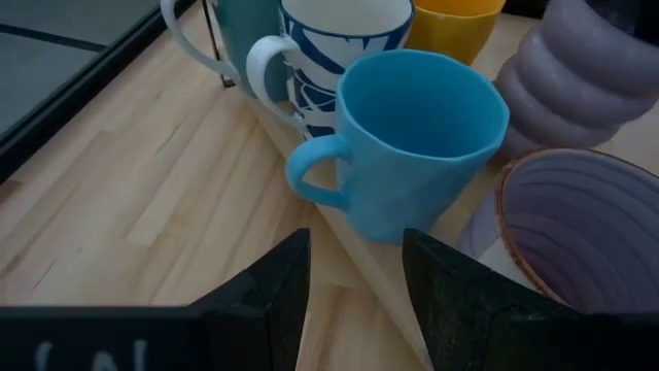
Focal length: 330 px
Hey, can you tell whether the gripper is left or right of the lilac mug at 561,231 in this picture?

Left.

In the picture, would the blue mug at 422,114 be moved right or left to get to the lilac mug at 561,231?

Right.

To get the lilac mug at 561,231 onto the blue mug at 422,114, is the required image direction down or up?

Up.

